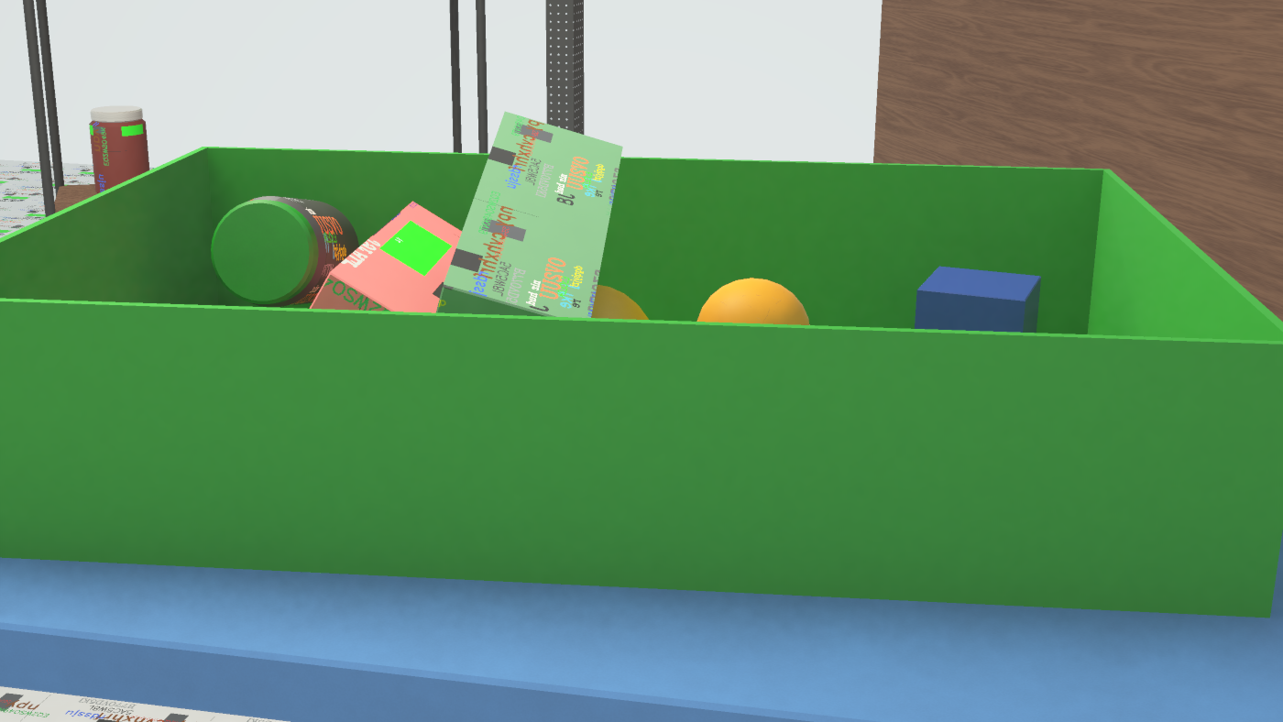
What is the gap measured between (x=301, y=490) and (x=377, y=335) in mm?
80

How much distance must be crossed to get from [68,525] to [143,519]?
0.116ft

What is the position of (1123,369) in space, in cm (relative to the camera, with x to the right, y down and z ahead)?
(19.5, 0.4, 62.9)

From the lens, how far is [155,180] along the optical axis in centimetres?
95.9

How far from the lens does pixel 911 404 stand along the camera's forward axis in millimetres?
641

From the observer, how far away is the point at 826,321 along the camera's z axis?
104.1 cm

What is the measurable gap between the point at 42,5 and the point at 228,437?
177.3 cm

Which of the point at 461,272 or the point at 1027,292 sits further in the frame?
the point at 1027,292

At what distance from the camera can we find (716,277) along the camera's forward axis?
3.409 ft

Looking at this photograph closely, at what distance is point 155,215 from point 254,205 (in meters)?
0.084

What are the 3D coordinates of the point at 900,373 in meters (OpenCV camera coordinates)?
(0.106, 0.005, 0.637)

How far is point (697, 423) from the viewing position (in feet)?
2.138

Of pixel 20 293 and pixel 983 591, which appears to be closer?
pixel 983 591

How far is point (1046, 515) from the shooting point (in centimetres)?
65.0

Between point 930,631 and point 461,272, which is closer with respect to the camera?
point 930,631

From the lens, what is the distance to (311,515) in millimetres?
680

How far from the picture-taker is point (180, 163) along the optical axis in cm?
99.9
